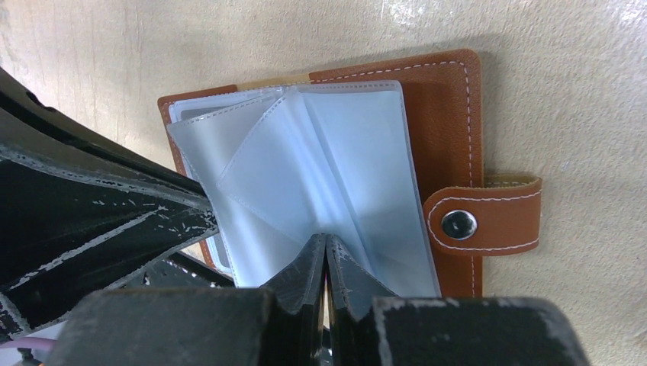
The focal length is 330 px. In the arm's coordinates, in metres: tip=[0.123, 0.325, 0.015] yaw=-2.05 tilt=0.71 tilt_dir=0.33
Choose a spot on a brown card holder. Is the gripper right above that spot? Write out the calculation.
Brown card holder: at (484, 209)
Where the gripper would land: (334, 239)
Offset right in the image: about 0.062 m
Offset up in the image: about 0.037 m
Image right, in the arm's axes = (cos(yaw), sin(yaw)) = (cos(-2.05), sin(-2.05)) = (-0.461, -0.887)
Image up, in the arm's axes = (-sin(yaw), cos(yaw)) = (0.887, -0.461)
Move = offset right * image right + offset up * image up = 0.062 * (-0.461, -0.887) + 0.037 * (0.887, -0.461) = (0.004, -0.072) m
Goal = tip + move = (0.123, 0.325) + (0.004, -0.072) = (0.127, 0.253) m
Distance to move = sqrt(0.004^2 + (-0.072)^2) = 0.072 m
Lined up (within 0.02 m)? 0.072 >= 0.02, so no
